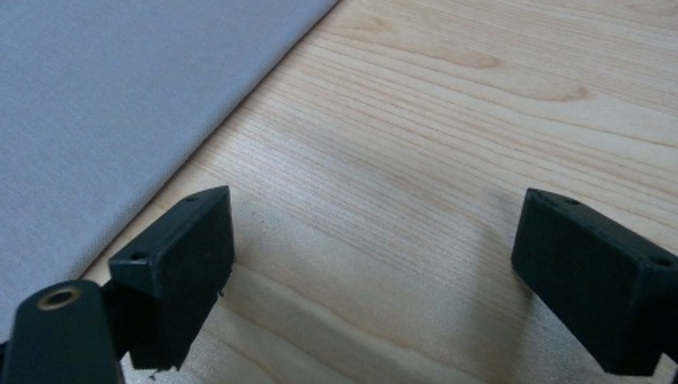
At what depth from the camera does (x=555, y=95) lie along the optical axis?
0.423 feet

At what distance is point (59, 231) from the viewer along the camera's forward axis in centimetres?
10.5

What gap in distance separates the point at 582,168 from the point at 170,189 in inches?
5.33

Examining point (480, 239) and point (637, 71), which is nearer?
point (480, 239)

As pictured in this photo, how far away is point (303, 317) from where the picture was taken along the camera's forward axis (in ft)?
0.307

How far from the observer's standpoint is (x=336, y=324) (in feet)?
0.304

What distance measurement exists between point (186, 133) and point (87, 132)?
0.119ft

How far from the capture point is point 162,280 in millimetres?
60

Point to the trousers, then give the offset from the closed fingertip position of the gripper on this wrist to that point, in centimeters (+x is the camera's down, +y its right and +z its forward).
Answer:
[96, 96], offset (-4.2, -10.0, 1.8)

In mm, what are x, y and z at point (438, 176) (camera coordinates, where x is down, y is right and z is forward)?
(-5, 33, 113)

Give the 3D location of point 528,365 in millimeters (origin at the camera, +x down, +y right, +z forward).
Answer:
(44, 48, 88)

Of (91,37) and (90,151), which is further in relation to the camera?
(91,37)

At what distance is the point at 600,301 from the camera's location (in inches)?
2.54

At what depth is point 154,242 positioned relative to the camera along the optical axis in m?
0.064

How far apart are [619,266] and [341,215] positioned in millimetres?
68

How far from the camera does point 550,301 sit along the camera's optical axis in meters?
0.077

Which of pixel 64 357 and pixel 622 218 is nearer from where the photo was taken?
pixel 64 357

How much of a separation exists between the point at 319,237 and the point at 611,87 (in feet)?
0.408
